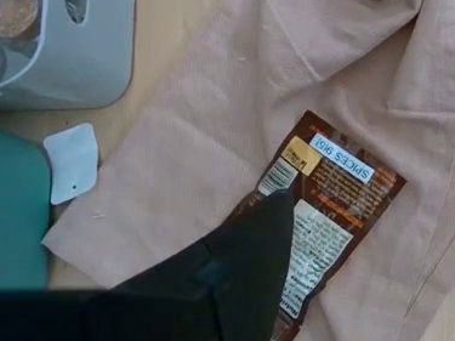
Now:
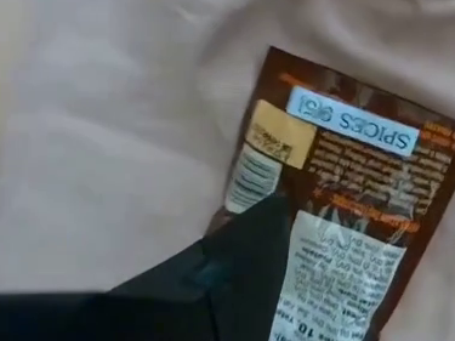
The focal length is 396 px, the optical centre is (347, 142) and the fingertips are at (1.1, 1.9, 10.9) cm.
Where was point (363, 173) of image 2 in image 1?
[341, 186]
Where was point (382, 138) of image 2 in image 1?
[355, 170]
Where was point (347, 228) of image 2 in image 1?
[324, 215]
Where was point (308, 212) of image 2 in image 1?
[305, 201]
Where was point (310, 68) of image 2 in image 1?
[326, 126]
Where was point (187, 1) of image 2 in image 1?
[276, 78]
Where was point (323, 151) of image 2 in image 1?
[322, 169]
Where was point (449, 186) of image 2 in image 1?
[383, 206]
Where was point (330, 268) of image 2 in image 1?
[308, 237]
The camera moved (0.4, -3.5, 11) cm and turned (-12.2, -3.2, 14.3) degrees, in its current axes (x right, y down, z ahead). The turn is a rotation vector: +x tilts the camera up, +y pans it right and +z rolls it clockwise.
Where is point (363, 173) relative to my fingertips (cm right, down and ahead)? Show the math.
Same point in image 1: (341, 186)
Lens distortion: small
Without the rotation = (341, 186) rotated by (12.2, 3.2, -14.3) degrees = (364, 100)
Shift in y = 100 - 173 = -73 px
Pixels from centre = 100 - 142 = -42 px
Depth = (focal length × move down - pixels from centre × move ahead) / shift = (396 × (-3.5) - (-42) × 11) / (-73) = (-1386 - (-462)) / (-73) = -924 / (-73) = 12.7 cm
Right of the camera = (x - centre x) × depth / focal length = (363 - 347) × 12.7 / 396 = 0.5 cm
Down from the camera = (y - centre y) × depth / focal length = (173 - 142) × 12.7 / 396 = 1.0 cm
Offset = (right, down, depth) - fingertips = (0.5, 1.0, 12.7) - (1.1, 1.9, 10.9) = (-0.6, -0.9, 1.8) cm
If I closed now, would that point be between the fingertips? no
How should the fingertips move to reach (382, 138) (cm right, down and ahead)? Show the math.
Same point in image 1: (355, 170)
Lens distortion: small
Without the rotation = (355, 170) rotated by (12.2, 3.2, -14.3) degrees = (373, 80)
Shift in y = 80 - 138 = -58 px
Pixels from centre = 80 - 142 = -62 px
Depth = (focal length × move down - pixels from centre × move ahead) / shift = (396 × (-3.5) - (-62) × 11) / (-58) = (-1386 - (-682)) / (-58) = -704 / (-58) = 12.1 cm
Right of the camera = (x - centre x) × depth / focal length = (382 - 347) × 12.1 / 396 = 1.1 cm
Down from the camera = (y - centre y) × depth / focal length = (138 - 142) × 12.1 / 396 = -0.1 cm
Offset = (right, down, depth) - fingertips = (1.1, -0.1, 12.1) - (1.1, 1.9, 10.9) = (0.0, -2.0, 1.2) cm
If I closed now, would that point be between the fingertips? no
